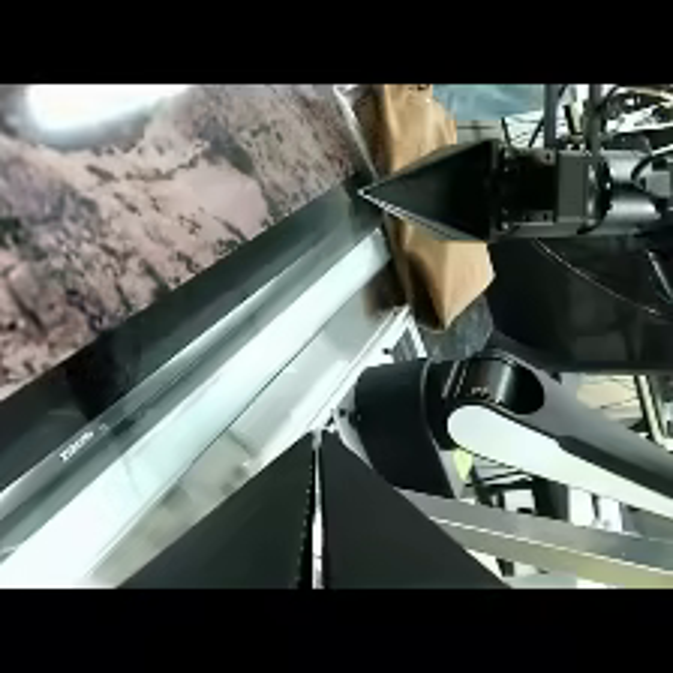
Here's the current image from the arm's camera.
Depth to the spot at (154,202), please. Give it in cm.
~51.0 cm
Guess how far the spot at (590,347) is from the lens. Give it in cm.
~153.1 cm
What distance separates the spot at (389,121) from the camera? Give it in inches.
~34.0 in
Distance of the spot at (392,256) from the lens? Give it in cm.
~86.9 cm
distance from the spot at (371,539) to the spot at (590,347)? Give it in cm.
~151.7 cm
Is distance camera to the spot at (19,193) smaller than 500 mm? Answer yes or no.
Yes
